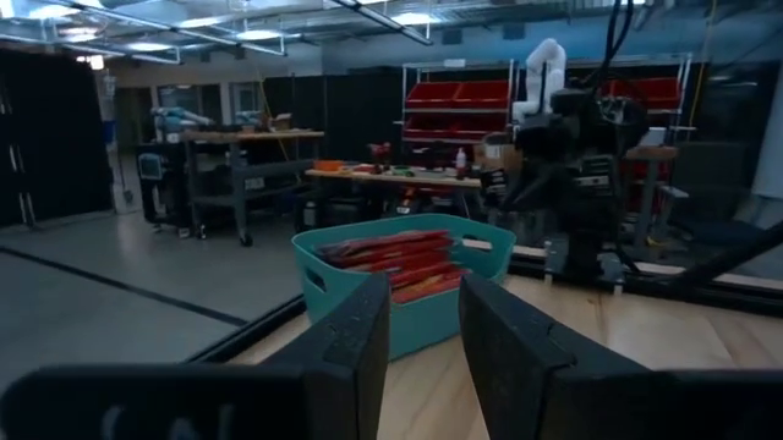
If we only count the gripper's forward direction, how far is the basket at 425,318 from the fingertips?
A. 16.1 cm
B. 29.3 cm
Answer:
B
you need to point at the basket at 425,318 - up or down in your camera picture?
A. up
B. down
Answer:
B
